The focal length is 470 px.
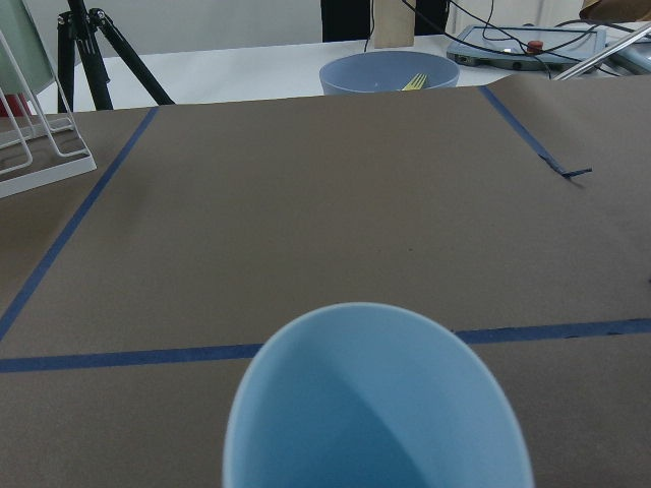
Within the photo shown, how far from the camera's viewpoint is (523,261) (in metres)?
0.29

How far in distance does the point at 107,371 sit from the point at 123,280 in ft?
0.23

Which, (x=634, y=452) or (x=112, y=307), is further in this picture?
(x=112, y=307)

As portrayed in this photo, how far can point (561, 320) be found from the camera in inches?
9.92

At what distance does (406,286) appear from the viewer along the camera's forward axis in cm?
28.0

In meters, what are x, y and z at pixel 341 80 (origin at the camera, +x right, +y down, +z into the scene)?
(0.023, -0.252, 0.718)

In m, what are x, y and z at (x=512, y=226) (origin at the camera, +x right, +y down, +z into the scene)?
(0.125, -0.014, 0.318)

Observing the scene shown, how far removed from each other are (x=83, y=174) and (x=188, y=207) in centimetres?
12.3

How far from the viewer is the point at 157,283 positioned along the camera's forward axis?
29.3 centimetres

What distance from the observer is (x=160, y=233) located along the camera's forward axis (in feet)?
1.10

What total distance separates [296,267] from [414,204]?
104 millimetres

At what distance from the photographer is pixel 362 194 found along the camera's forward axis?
0.36 m

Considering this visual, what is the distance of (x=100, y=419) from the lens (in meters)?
0.22

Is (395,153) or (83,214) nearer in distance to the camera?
(83,214)

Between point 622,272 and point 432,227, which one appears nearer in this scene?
point 622,272

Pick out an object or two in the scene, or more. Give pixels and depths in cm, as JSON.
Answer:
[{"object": "cup", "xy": [377, 407], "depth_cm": 14.5}]

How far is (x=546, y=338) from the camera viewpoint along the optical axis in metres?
0.24

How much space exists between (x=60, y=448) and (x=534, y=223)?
0.30 meters
